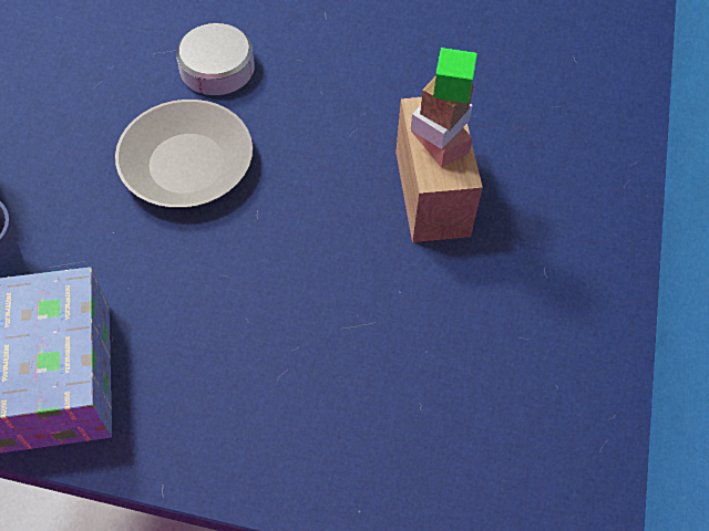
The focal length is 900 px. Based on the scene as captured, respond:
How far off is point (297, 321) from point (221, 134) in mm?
240

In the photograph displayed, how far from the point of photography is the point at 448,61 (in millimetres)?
776

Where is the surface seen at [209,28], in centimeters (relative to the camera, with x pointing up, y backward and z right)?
(26.9, -101.7, -16.4)

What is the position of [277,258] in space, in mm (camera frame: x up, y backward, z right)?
(7, -902, -77)

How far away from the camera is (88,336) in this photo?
769 mm

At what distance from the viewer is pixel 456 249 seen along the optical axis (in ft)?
2.991

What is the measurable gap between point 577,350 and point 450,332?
12.1cm

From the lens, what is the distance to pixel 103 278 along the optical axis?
0.887m

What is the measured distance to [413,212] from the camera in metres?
0.887

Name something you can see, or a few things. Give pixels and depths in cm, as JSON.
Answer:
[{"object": "box", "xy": [29, 362], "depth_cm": 75.5}, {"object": "block", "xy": [435, 186], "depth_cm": 84.6}, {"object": "can", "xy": [215, 59], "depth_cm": 99.3}]

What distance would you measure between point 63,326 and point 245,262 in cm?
19.7

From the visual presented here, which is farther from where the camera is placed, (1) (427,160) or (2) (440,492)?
(1) (427,160)

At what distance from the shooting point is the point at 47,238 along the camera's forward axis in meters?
0.909

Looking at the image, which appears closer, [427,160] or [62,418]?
[62,418]

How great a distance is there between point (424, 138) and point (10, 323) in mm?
411

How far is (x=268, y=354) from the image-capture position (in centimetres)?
84.7

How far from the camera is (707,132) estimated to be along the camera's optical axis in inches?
32.69
